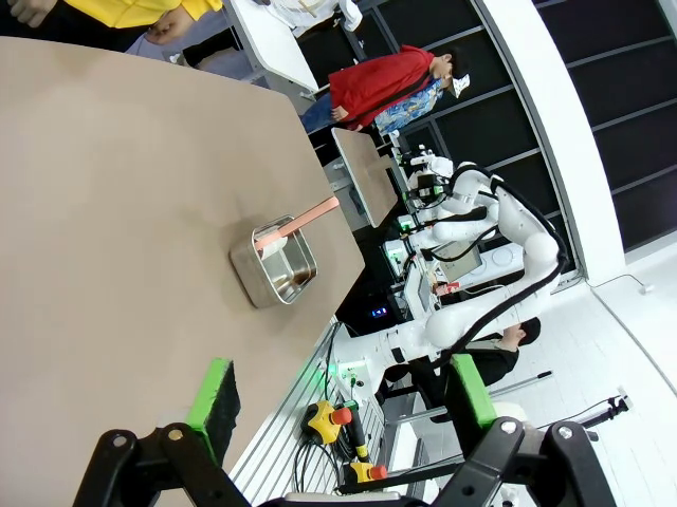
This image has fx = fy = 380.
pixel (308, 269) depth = 71.9 centimeters.
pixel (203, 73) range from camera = 68.5 centimeters.
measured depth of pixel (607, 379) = 269.8 centimeters.
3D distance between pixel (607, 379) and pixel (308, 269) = 331.7 centimeters.
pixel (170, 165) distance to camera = 51.3 centimeters.
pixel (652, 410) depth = 210.5 centimeters.
